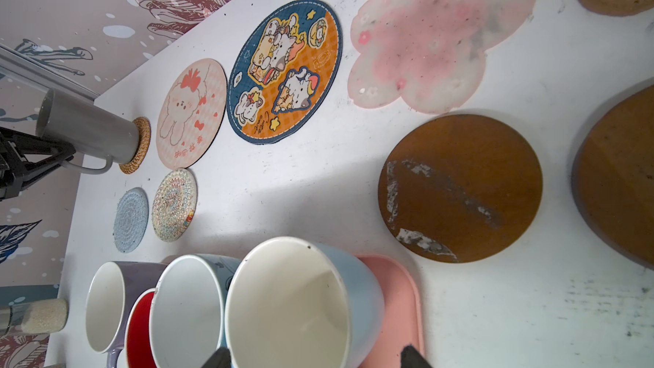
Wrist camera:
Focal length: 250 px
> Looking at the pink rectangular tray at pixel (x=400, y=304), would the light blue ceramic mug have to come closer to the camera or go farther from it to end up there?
Farther.
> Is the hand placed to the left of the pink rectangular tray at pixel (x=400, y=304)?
Yes.
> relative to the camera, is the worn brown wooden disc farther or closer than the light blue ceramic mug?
Farther.
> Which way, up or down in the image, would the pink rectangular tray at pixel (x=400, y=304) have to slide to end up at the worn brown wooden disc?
Up.
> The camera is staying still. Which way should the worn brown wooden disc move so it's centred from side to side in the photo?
Left.
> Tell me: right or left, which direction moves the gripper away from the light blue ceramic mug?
Left.
